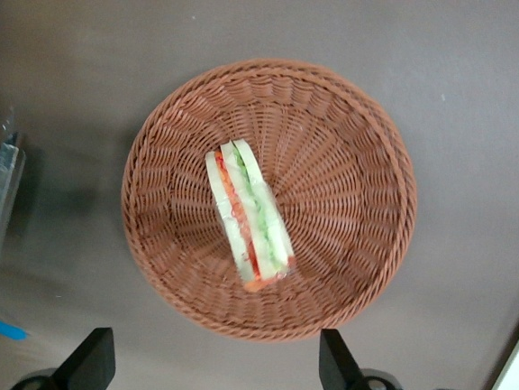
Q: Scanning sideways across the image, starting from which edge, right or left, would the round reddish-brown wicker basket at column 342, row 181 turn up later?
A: left
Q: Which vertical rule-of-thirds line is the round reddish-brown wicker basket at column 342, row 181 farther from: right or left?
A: left
